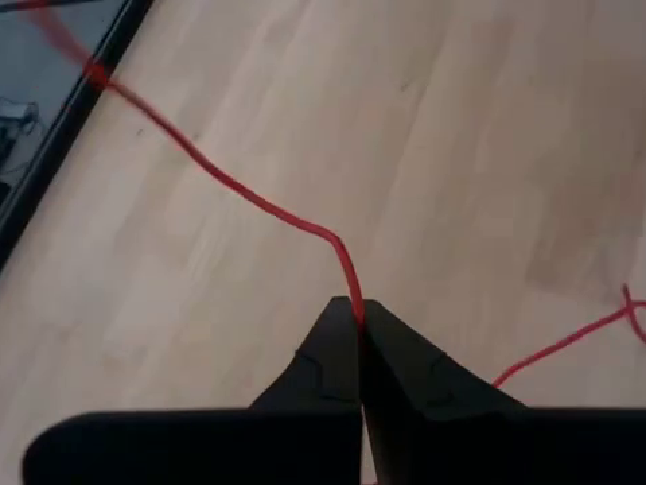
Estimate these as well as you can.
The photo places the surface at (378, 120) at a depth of 295 millimeters.
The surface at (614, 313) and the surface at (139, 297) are 296 millimeters apart.
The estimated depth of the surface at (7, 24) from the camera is 2710 millimeters.
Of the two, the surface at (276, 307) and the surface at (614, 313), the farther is the surface at (276, 307).
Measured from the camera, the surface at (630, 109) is 231 millimeters away.
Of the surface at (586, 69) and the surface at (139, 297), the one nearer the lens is the surface at (586, 69).
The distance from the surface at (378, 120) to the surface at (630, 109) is 142 millimeters.
